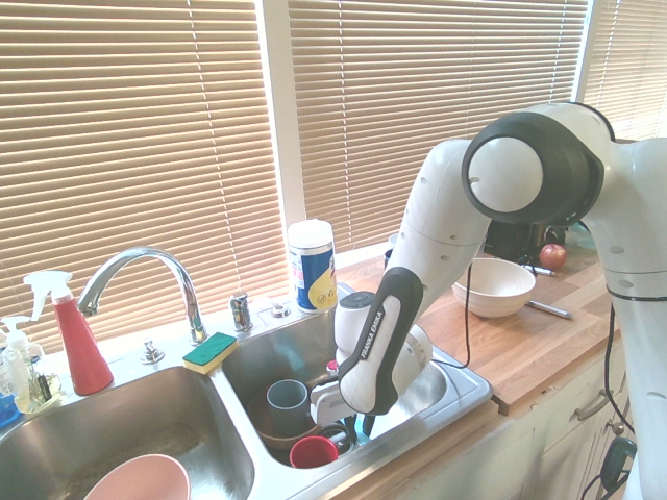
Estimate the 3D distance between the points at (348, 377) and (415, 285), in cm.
18.9
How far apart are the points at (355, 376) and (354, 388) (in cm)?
1.8
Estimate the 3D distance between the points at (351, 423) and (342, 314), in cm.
26.1
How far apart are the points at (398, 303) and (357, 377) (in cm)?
14.0
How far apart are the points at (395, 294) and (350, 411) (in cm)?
35.8
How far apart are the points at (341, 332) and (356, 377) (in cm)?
11.7
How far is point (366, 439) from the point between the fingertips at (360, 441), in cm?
1.9
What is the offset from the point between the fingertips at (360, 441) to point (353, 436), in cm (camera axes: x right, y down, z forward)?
-1.5, -2.2, -2.9
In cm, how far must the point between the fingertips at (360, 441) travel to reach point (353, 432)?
4.8
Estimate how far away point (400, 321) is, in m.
0.554
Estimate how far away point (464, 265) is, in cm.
55.8
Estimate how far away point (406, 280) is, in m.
0.539
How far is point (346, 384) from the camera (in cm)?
62.8
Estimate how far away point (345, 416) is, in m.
0.797
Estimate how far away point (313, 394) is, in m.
0.764
